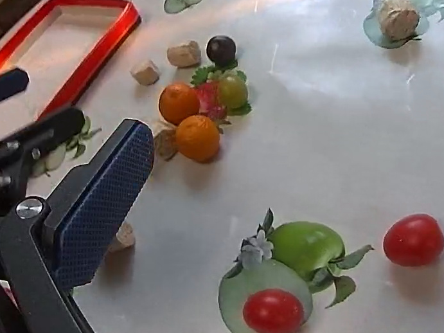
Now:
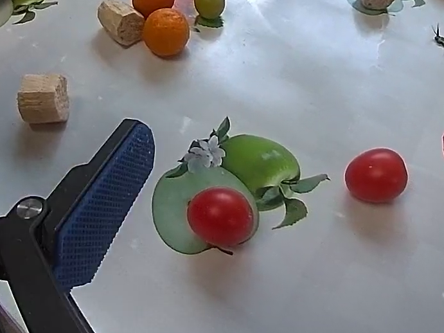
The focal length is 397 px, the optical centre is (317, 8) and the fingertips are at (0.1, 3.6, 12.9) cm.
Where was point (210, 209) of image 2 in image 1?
[260, 311]
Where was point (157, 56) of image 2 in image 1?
[196, 162]
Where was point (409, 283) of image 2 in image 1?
out of view
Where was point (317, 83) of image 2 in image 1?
[349, 148]
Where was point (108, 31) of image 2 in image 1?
[149, 147]
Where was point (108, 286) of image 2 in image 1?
out of view
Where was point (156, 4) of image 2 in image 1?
[182, 113]
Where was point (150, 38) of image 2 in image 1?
[184, 149]
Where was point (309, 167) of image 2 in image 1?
[353, 241]
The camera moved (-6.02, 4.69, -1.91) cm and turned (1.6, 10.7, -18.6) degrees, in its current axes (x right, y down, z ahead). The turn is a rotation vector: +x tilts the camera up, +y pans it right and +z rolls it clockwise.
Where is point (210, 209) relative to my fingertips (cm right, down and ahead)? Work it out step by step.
In image 1: (260, 311)
Lens distortion: too large to triangulate
Depth: about 16.3 cm
Right of the camera: about -5.0 cm
Down from the camera: about 9.4 cm
From the fingertips = (right, down, depth) - fingertips = (-5.0, 9.4, 16.3) - (0.1, 3.6, 12.9) = (-5.1, 5.8, 3.4) cm
Would the fingertips close on that exact spot? no
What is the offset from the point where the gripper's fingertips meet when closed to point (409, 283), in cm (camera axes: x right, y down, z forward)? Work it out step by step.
In image 1: out of view, so can't triangulate
Depth: about 16.9 cm
Right of the camera: about 4.9 cm
Down from the camera: about 14.6 cm
From the fingertips = (right, down, depth) - fingertips = (4.9, 14.6, 16.9) - (0.1, 3.6, 12.9) = (4.8, 11.0, 4.0) cm
Would the fingertips close on that exact spot? no
